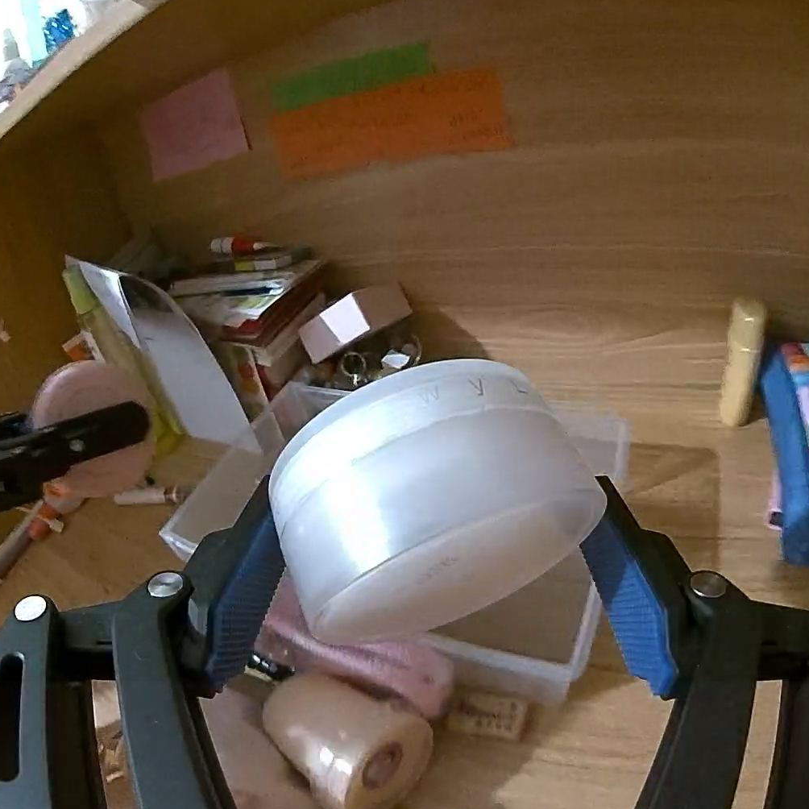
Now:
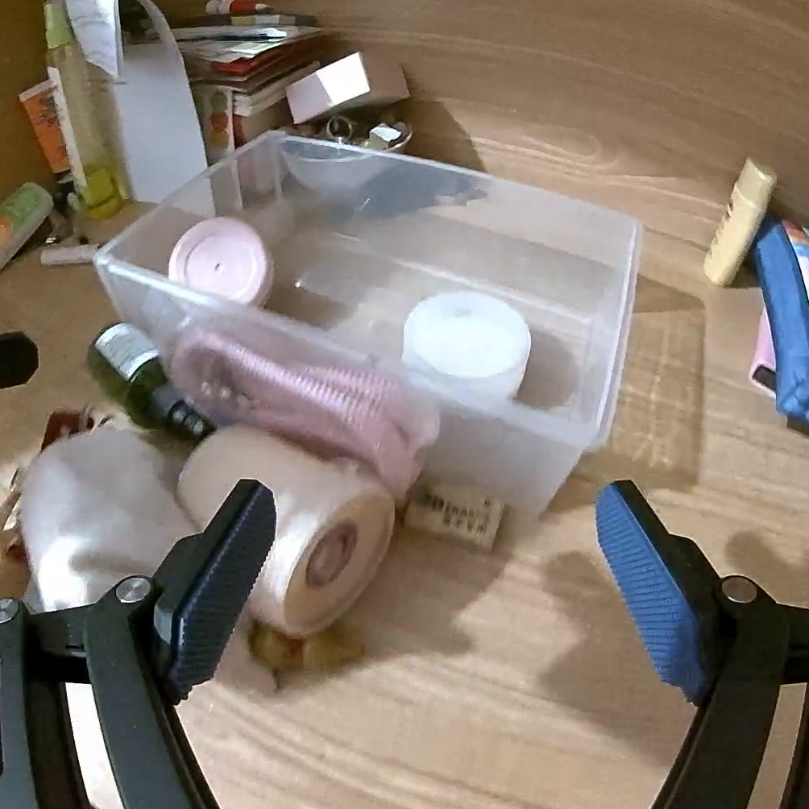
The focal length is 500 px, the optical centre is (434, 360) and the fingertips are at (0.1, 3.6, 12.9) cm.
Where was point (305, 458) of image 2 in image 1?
[353, 699]
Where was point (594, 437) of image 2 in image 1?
[573, 673]
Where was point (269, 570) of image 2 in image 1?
[331, 779]
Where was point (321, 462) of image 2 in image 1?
[365, 701]
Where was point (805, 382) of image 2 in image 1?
[807, 534]
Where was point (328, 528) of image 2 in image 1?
[373, 752]
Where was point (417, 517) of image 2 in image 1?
[456, 723]
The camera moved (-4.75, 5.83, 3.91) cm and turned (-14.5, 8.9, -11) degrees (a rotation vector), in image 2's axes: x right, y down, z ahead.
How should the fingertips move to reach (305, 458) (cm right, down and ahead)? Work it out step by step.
Match in image 1: (353, 699)
Lens distortion: too large to triangulate
Depth ≈ 17.1 cm
Right of the camera ≈ -4.6 cm
Down from the camera ≈ 3.5 cm
From the fingertips = (right, down, depth) - fingertips = (-4.6, 3.5, 17.1) - (0.1, 3.6, 12.9) = (-4.7, -0.1, 4.2) cm
Is that point where the fingertips would close? no
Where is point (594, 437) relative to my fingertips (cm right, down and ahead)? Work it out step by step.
Match in image 1: (573, 673)
Lens distortion: significant, but it mostly cancels in the depth
Without the rotation = (573, 673) rotated by (14.5, -8.9, 11) degrees = (439, 525)
Disparity in x = 439 - 594 = -155 px
Pixels from centre = 439 - 434 = 5 px
Depth = (focal length × move right - pixels from centre × move ahead) / disparity = (500 × (-4.75) - 5 × 3.91) / (-155) = (-2375 - 19.55) / (-155) = -2394.55 / (-155) = 15.4 cm
Right of the camera ≈ 5.2 cm
Down from the camera ≈ 2.5 cm
From the fingertips = (right, down, depth) - fingertips = (5.2, 2.5, 15.4) - (0.1, 3.6, 12.9) = (5.1, -1.1, 2.5) cm
Is that point where the fingertips would close? no
